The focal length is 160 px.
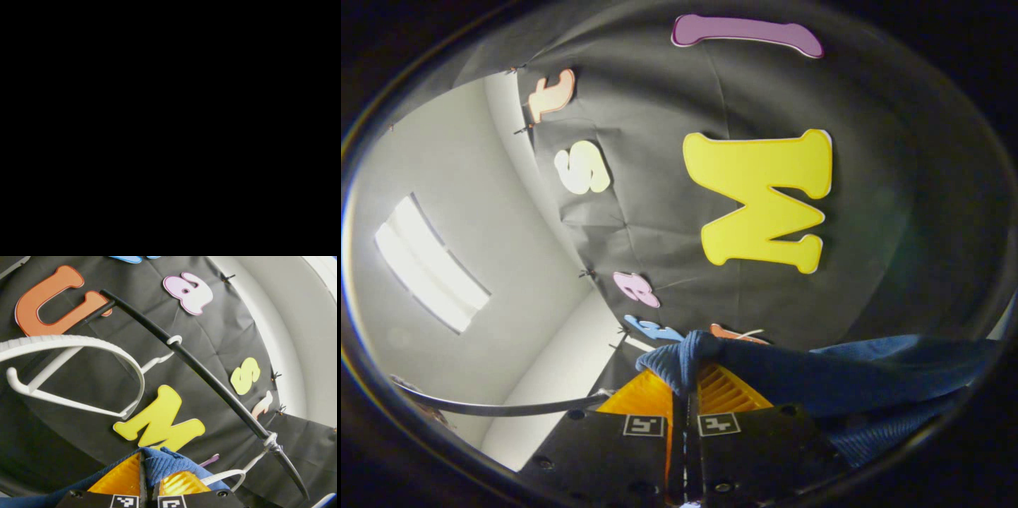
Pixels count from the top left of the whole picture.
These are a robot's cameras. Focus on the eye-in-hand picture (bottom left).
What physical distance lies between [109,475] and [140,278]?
0.63 meters

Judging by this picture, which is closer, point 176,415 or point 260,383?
point 176,415

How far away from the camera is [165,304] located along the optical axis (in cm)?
52.2

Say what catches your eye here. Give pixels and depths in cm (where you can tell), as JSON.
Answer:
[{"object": "blue ribbed garment", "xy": [171, 462], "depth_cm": 11.0}, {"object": "bare white hanger", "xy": [51, 345]}, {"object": "black rail", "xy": [205, 373], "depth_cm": 22.0}]

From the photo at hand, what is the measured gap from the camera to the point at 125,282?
0.44m

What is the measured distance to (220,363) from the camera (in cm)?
68.0

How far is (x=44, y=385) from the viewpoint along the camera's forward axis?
0.38 meters

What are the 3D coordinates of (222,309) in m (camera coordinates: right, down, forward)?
(0.267, -0.382, 0.650)

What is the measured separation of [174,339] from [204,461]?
74.2cm

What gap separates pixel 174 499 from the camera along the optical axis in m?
0.06

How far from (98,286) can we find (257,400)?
100.0 centimetres

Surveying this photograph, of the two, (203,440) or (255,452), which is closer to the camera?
(203,440)

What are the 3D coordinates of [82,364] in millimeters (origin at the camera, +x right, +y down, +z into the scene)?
(-257, -63, 427)

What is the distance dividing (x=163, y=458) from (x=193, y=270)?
797 millimetres

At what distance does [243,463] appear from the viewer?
837 millimetres

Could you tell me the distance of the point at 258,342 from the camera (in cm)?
79.5

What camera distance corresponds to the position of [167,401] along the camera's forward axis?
551mm

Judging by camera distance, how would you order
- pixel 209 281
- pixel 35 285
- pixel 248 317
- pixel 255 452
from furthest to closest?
pixel 255 452
pixel 248 317
pixel 209 281
pixel 35 285
